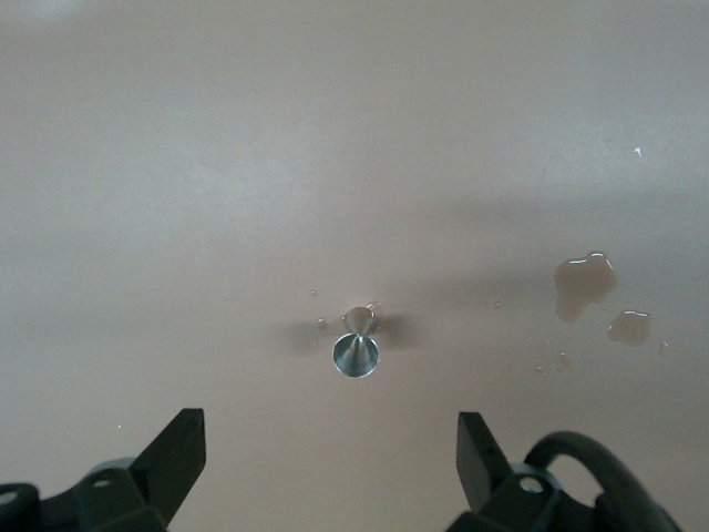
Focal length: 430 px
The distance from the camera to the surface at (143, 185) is 0.54 metres.
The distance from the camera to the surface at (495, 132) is 0.51 metres.
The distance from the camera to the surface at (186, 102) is 0.52 metres.
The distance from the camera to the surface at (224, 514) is 0.61 metres.
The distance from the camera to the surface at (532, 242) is 0.53 metres.
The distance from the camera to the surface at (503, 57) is 0.49 metres.
